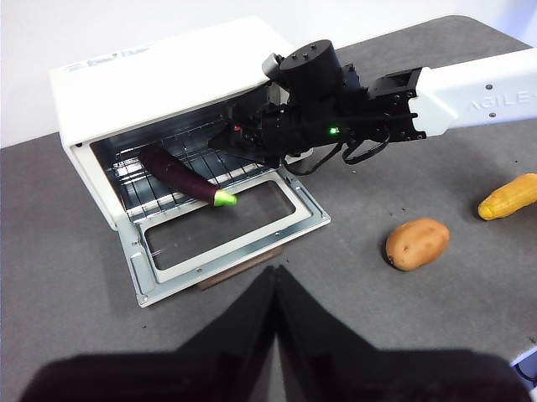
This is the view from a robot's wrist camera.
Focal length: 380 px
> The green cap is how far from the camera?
About 55.7 cm from the camera.
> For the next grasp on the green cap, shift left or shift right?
Going by the photo, left.
